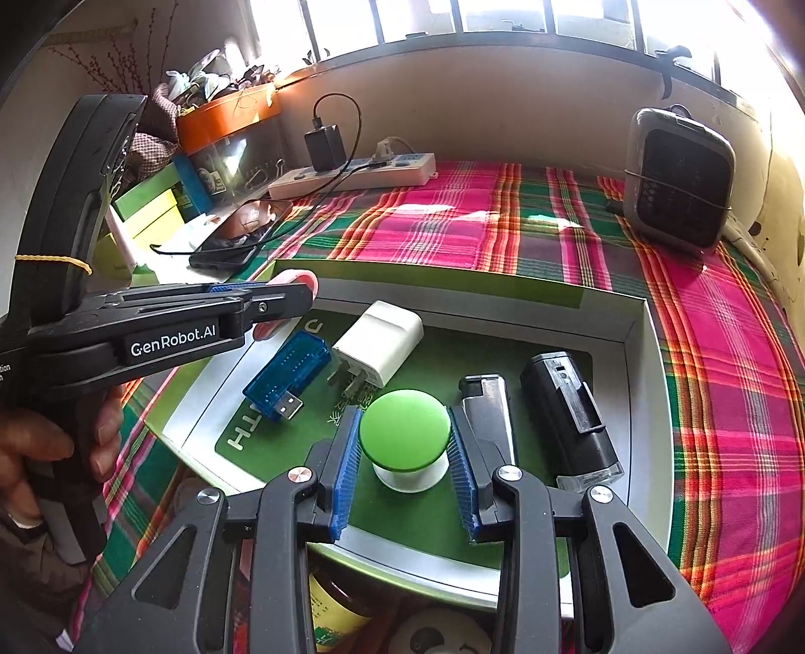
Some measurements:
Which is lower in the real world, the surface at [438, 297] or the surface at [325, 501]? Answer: The surface at [438, 297].
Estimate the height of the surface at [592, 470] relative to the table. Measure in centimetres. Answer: About 2.1 centimetres.
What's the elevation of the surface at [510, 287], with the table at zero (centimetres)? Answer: About 2.9 centimetres.
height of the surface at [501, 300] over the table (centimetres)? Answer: About 2.0 centimetres.
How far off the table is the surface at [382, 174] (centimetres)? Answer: About 1.8 centimetres.
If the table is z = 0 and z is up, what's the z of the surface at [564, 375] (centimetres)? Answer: About 2.2 centimetres.
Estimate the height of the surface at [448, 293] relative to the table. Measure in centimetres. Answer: About 1.9 centimetres.
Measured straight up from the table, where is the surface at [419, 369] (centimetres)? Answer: About 0.0 centimetres.
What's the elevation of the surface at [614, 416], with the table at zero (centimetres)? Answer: About 0.0 centimetres.
